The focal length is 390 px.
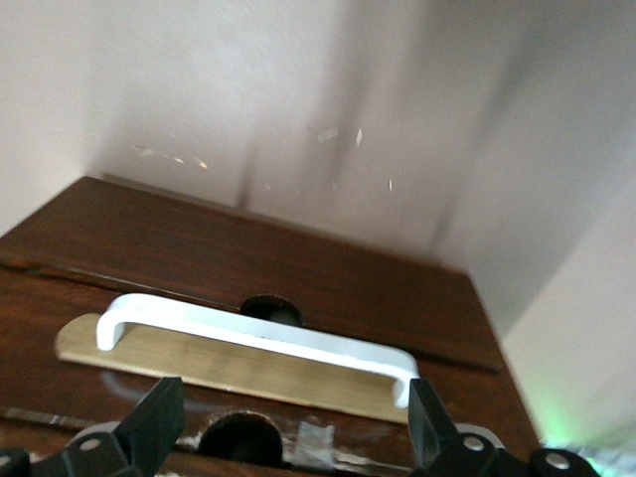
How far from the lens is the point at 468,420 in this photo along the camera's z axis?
220mm

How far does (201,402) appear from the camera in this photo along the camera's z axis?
0.186 m

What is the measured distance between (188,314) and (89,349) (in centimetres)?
5.5

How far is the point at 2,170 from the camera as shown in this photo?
1.018 ft

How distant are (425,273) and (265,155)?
0.166 meters

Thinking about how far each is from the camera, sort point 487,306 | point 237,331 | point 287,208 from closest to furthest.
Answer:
point 237,331
point 287,208
point 487,306

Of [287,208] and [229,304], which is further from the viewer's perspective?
[287,208]

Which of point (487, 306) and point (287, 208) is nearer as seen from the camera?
point (287, 208)

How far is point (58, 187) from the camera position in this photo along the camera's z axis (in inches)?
12.53

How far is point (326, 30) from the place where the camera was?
9.77 inches

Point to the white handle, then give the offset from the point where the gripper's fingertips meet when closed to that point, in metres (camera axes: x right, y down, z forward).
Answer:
(258, 339), offset (-0.020, -0.016, 0.021)

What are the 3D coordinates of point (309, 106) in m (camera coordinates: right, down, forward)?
(-0.008, -0.098, 0.276)

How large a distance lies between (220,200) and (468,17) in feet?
0.727

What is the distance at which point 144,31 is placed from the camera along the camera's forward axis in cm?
25.2

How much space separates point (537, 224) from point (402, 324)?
156 mm

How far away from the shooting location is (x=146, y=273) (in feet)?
0.781

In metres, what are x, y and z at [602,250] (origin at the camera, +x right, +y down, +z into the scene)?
(0.249, 0.007, 0.338)

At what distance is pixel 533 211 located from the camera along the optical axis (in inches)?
12.51
